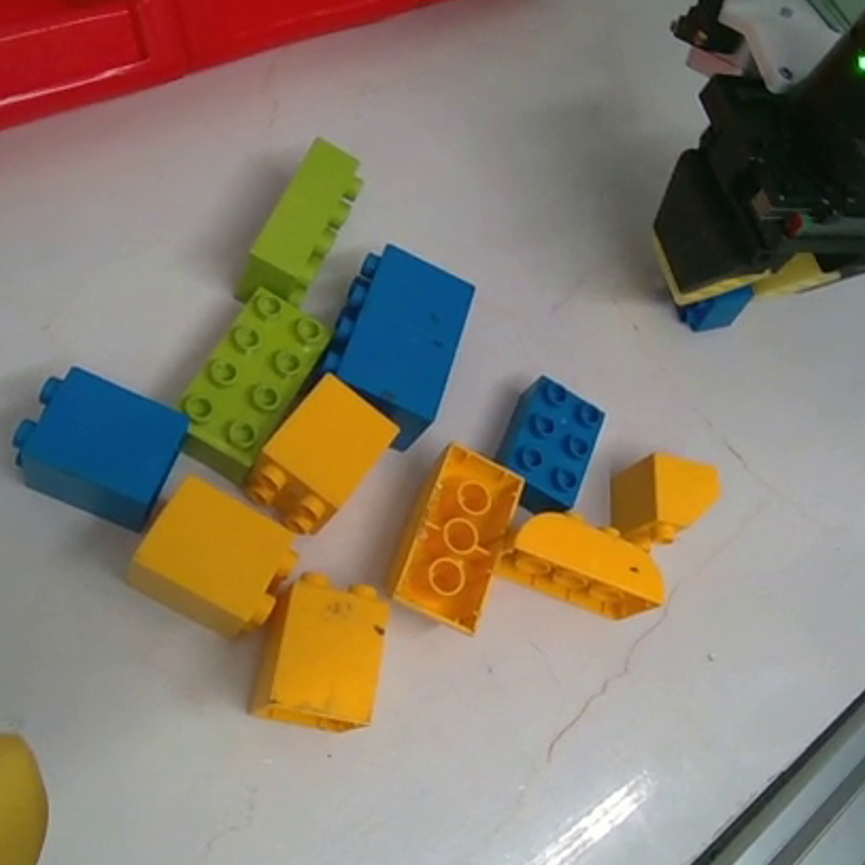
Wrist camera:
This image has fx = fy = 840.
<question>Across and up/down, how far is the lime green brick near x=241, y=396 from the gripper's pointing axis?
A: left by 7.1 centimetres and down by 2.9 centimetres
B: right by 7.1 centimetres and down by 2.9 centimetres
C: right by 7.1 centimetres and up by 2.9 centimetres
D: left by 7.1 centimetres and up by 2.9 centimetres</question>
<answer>A</answer>
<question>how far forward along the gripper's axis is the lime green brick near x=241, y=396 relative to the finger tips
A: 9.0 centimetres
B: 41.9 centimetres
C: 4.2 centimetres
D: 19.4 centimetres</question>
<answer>D</answer>
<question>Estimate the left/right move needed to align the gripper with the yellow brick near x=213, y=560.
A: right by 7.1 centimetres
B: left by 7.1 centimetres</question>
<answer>B</answer>
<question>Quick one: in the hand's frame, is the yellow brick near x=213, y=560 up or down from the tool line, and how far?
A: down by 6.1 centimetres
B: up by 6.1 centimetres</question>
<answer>A</answer>
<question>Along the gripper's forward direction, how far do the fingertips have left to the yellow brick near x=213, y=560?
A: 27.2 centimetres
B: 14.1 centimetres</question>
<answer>B</answer>
